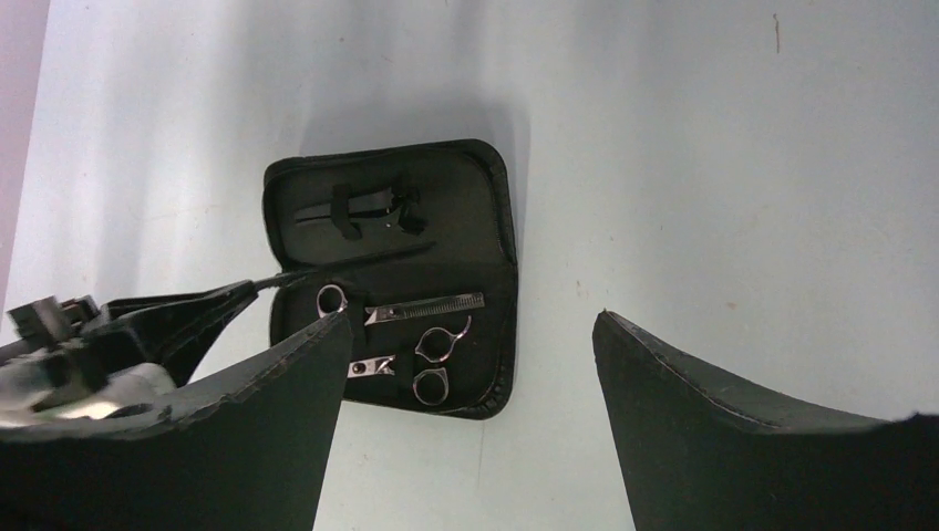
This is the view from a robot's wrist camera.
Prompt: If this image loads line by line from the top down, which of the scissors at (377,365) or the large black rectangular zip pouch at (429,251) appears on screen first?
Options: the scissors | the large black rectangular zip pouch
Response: the large black rectangular zip pouch

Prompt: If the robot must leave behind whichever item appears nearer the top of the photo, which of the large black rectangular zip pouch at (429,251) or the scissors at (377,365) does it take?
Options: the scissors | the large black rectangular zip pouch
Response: the scissors

